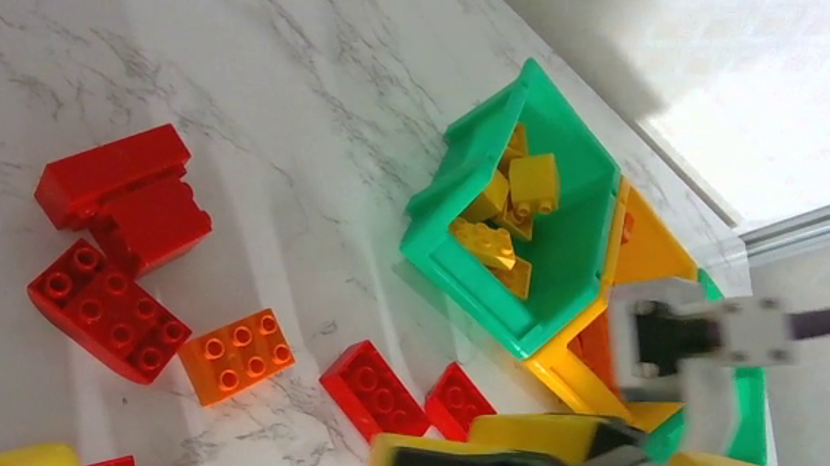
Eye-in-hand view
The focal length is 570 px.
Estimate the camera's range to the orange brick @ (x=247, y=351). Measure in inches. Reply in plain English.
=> Looking through the camera, the orange brick @ (x=247, y=351) is about 11.0 inches away.
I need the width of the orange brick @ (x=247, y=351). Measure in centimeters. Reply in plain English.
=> To fit around the orange brick @ (x=247, y=351), the fingers should spread 3.1 centimeters.
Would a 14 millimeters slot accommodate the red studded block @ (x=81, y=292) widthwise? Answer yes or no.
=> no
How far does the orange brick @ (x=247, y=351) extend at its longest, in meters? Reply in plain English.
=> Measured end to end, the orange brick @ (x=247, y=351) is approximately 0.049 meters.
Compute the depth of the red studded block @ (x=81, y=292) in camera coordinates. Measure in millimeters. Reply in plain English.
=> Looking through the camera, the red studded block @ (x=81, y=292) is about 238 millimeters away.
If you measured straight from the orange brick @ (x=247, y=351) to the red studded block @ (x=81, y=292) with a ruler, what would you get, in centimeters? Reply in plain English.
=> Measured point to point, the orange brick @ (x=247, y=351) and the red studded block @ (x=81, y=292) are 7.9 centimeters apart.
